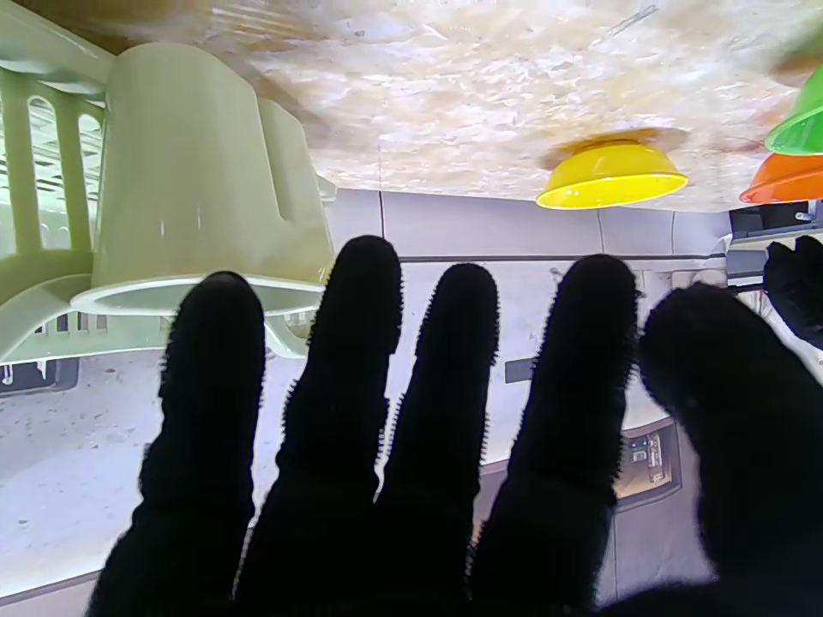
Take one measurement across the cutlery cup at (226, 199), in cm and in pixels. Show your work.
True span ≈ 9.7 cm
Endpoints: (104, 180), (325, 215)
Apparent span = √((325 − 104)² + (215 − 180)²) = 224 px
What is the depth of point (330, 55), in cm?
29.4
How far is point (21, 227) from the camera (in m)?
0.174
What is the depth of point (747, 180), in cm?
69.2
